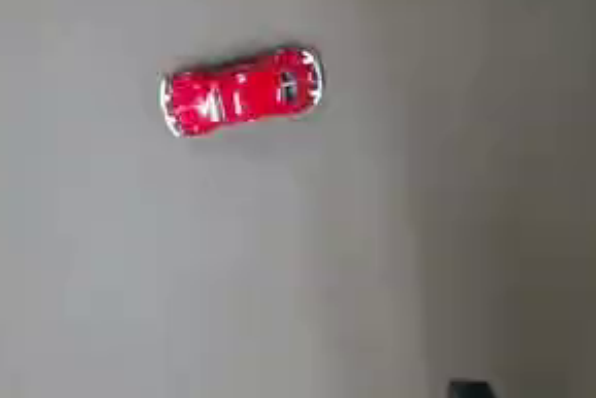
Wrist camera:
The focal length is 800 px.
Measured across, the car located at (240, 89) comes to five centimetres.
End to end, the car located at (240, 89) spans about twelve centimetres.
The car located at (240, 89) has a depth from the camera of fifty-eight centimetres.
